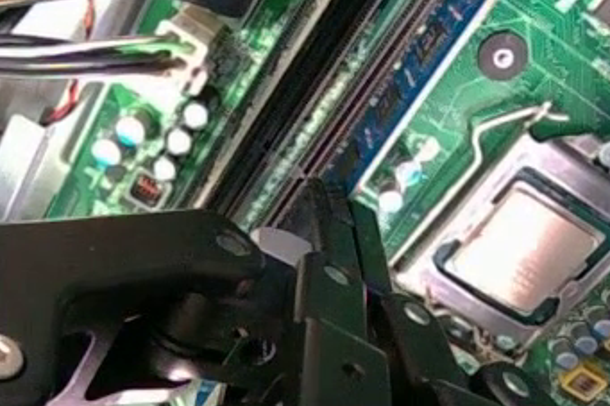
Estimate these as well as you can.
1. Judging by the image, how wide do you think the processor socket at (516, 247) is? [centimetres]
Approximately 5.7 centimeters.
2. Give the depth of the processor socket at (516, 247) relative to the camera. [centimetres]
19.3 centimeters.
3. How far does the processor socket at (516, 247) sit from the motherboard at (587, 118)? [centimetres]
About 3.8 centimeters, straight-line.
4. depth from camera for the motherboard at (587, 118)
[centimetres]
The depth is 17.8 centimeters.
